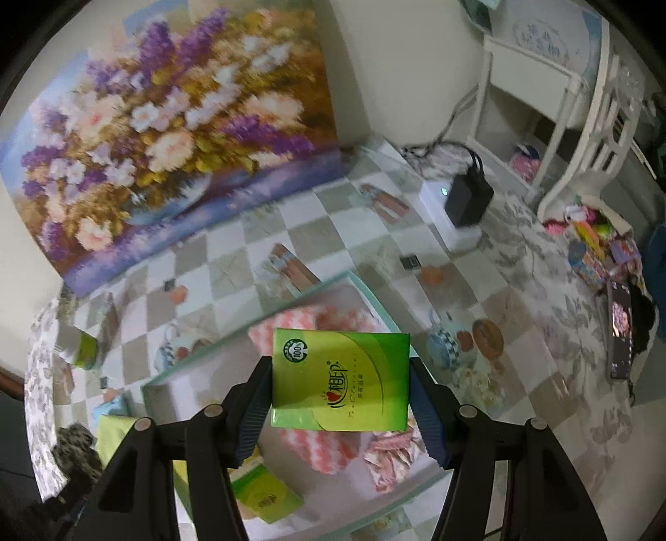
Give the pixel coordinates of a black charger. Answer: (468, 200)
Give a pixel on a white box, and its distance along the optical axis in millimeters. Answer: (463, 239), 309 millimetres
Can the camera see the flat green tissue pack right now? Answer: yep
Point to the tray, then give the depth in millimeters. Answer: (335, 282), 290 millimetres
